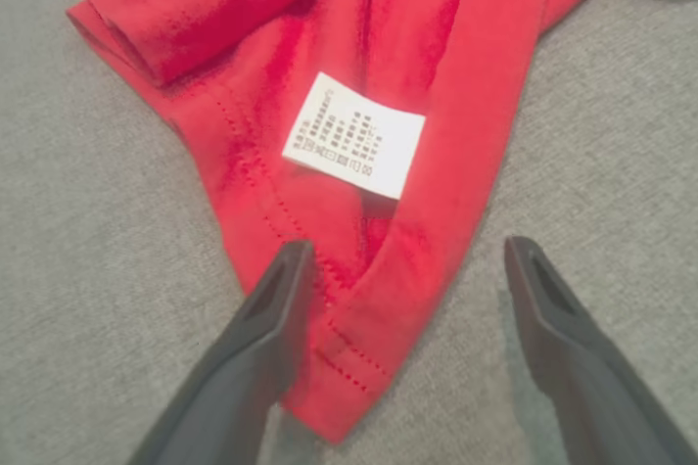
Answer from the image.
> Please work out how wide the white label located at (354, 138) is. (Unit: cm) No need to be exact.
My estimate is 3 cm.
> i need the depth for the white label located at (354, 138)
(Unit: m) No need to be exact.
That's 0.13 m.
